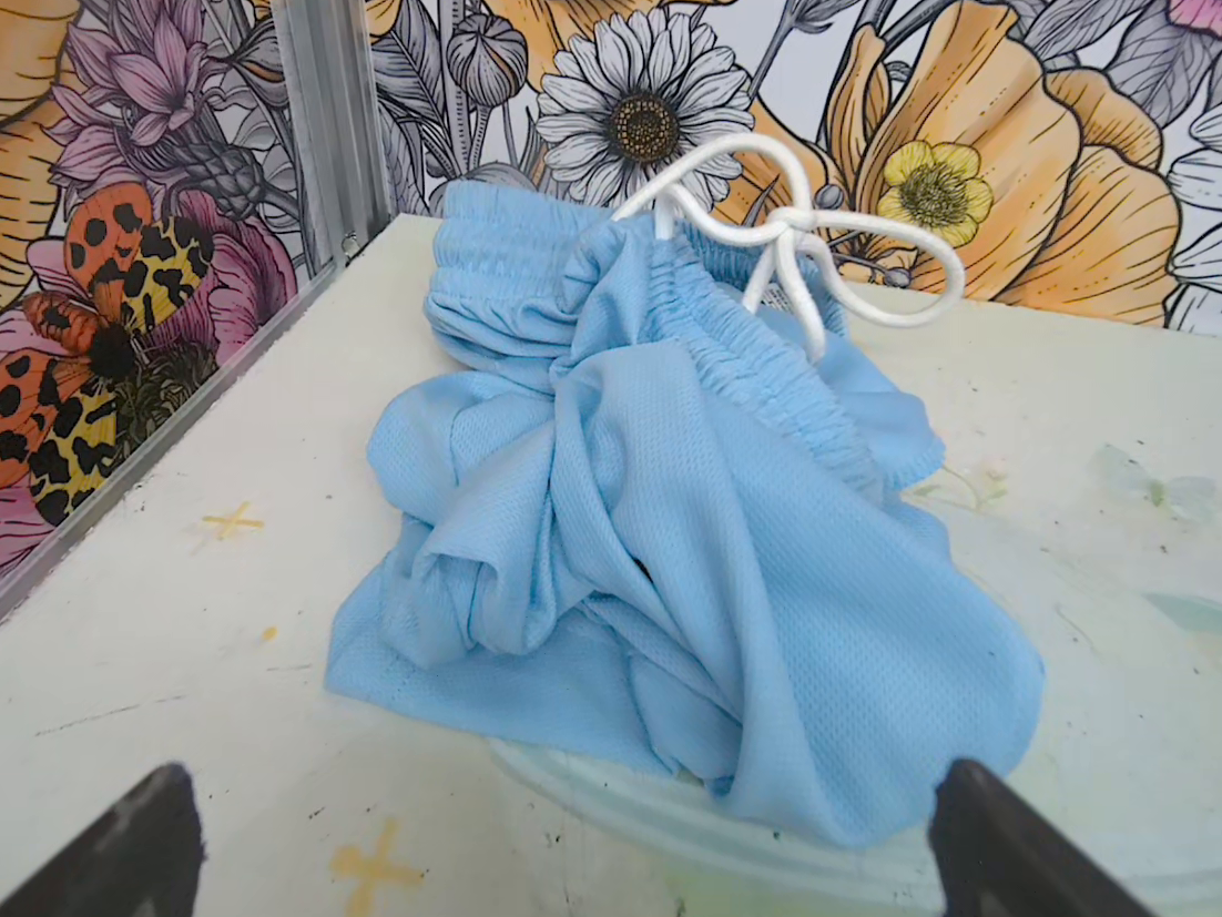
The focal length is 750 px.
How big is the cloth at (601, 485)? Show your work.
Physical size ≈ 19.6 cm
Opposite edges: (381, 417), (1004, 610)
Size in pixels = √((1004 - 381)² + (610 - 417)²) = 652 px
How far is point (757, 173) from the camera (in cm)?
44.5
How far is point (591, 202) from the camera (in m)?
0.48
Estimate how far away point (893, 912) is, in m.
0.19
